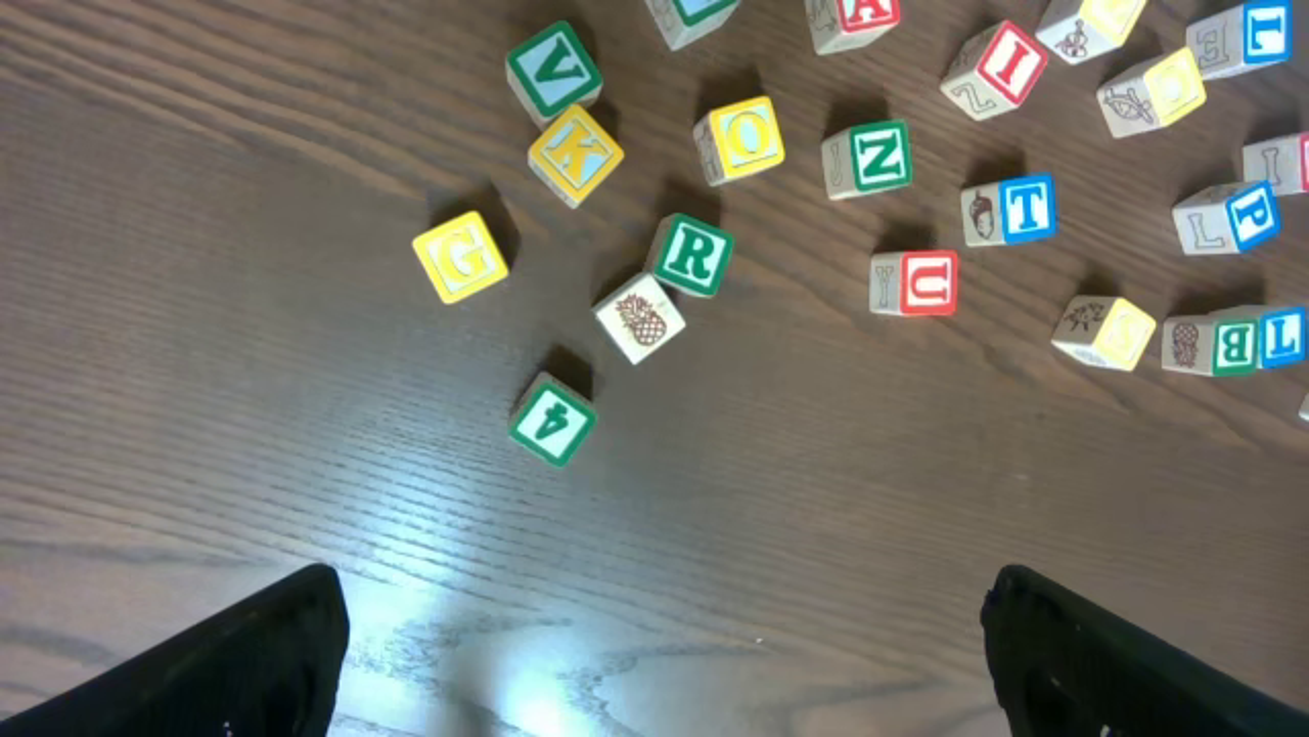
Camera-to-yellow-edged block at pixel (575, 156) range? (in mm) Format: JSON
Answer:
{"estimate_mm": 281}
I'd like to know the width of the yellow-edged block at pixel (575, 156). (in mm) Format: JSON
Answer:
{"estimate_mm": 32}
